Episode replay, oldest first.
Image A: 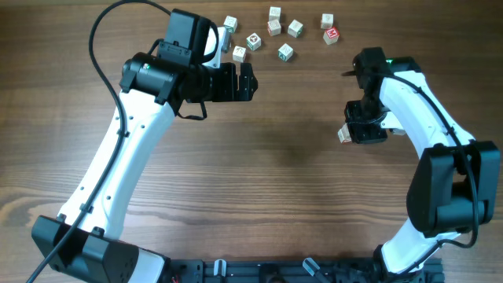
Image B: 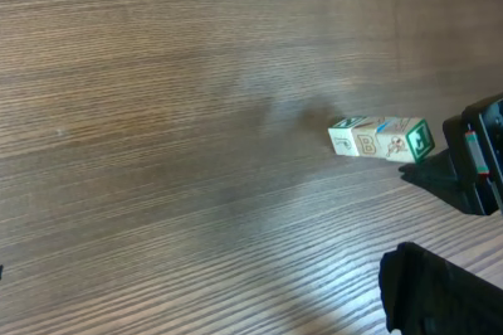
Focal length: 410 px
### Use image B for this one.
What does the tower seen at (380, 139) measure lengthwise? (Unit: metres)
0.095 metres

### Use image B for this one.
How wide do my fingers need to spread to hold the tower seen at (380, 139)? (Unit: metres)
0.037 metres

